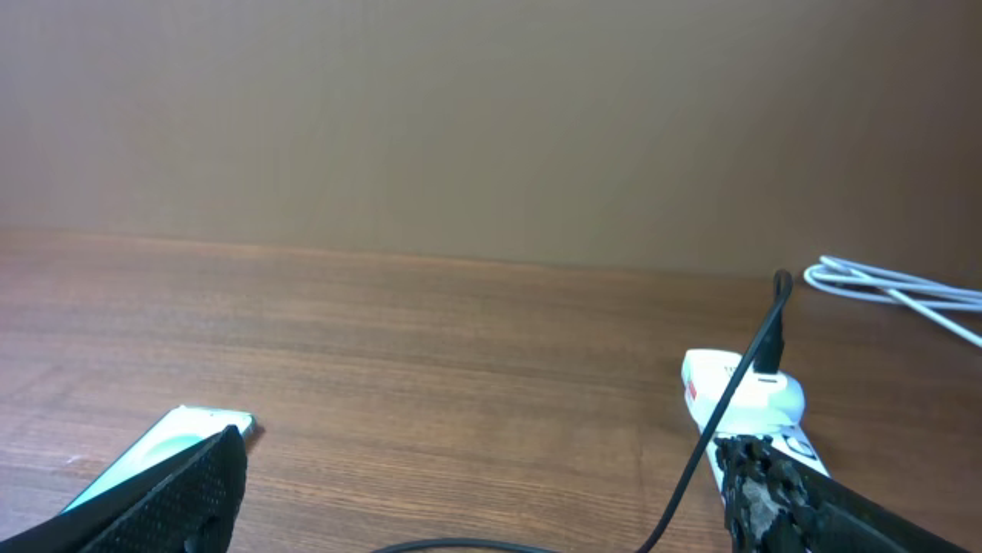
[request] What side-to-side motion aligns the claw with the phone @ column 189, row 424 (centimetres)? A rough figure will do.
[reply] left by 21
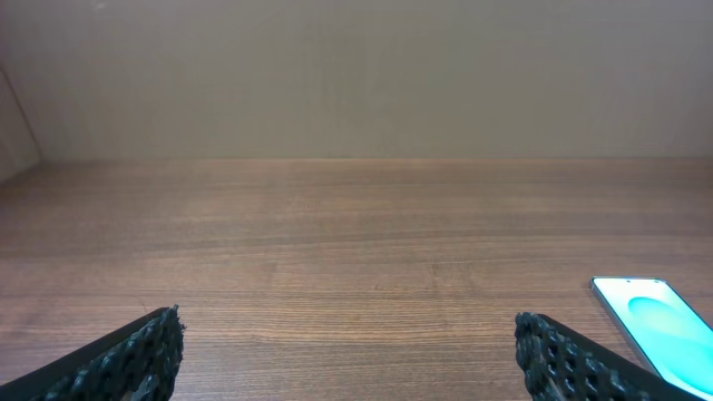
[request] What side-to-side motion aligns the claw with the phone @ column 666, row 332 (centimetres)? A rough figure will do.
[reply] right by 26
